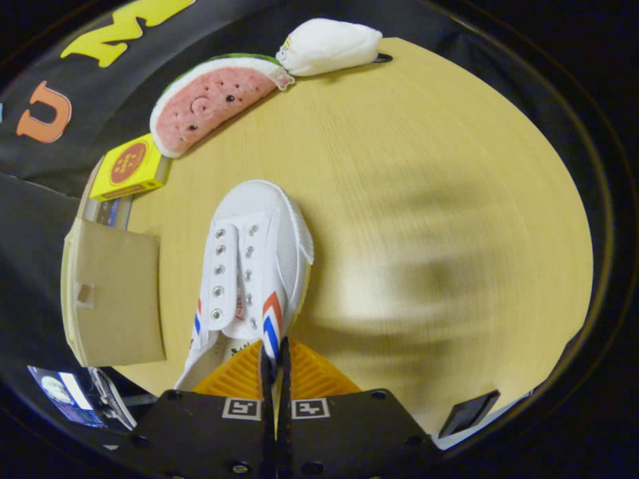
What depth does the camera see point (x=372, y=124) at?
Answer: Looks like 22.8 centimetres.
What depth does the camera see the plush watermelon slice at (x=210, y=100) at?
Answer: Looks like 25.0 centimetres.
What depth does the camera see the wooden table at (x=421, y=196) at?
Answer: Looks like 18.8 centimetres.
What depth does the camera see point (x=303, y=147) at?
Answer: Looks like 25.5 centimetres.
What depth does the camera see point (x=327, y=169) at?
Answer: Looks like 23.3 centimetres.
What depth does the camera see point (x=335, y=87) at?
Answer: Looks like 26.2 centimetres.
